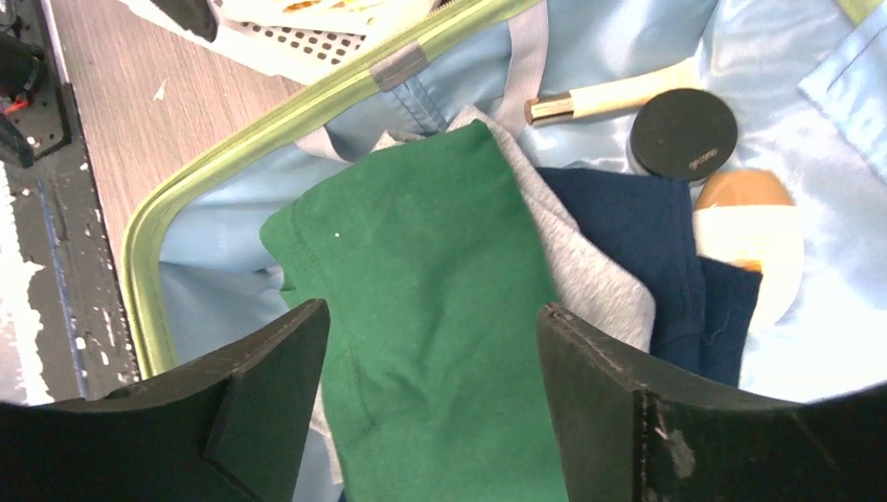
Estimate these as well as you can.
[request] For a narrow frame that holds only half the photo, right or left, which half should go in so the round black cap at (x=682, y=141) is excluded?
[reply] Left
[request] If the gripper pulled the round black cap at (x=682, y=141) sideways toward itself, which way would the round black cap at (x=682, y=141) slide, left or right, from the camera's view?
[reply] Left
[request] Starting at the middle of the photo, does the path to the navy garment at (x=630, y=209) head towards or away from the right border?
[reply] Towards
